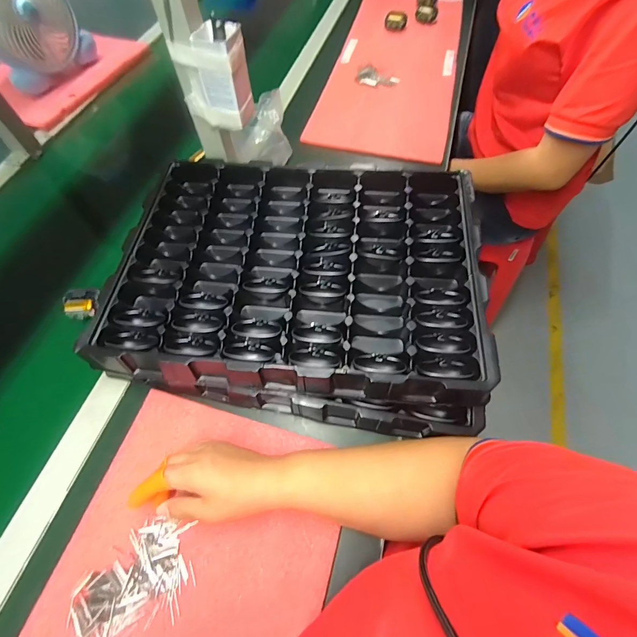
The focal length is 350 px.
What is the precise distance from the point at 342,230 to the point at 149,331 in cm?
28.6

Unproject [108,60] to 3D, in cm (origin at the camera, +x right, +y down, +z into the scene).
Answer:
(-50.6, -62.1, 83.2)

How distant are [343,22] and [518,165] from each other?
641 mm

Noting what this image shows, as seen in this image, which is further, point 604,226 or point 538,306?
point 604,226

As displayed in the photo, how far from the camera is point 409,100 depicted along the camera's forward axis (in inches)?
29.03

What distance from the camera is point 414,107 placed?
72.0cm

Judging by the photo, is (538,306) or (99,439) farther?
(538,306)

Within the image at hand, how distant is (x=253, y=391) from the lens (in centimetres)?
39.9

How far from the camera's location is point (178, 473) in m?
0.32

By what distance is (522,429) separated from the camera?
1005 millimetres

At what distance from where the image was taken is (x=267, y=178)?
52.7cm

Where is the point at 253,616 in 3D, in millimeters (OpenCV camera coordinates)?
(-61, 279, 324)

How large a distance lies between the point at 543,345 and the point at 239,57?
123.6 centimetres

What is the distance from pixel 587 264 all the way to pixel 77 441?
6.023 feet

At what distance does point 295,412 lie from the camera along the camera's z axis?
418mm

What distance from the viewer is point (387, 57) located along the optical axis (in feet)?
2.69

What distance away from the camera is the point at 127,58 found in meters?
0.88

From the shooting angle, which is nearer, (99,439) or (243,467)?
(243,467)

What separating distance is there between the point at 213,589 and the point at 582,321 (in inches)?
68.25

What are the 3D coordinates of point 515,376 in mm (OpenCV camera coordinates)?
(601, 176, 1057)

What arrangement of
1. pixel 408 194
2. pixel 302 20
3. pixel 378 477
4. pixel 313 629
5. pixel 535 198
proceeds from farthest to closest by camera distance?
pixel 302 20 → pixel 535 198 → pixel 408 194 → pixel 378 477 → pixel 313 629

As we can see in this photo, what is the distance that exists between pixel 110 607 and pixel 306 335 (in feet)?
1.06

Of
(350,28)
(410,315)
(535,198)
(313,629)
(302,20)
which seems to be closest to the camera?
(313,629)
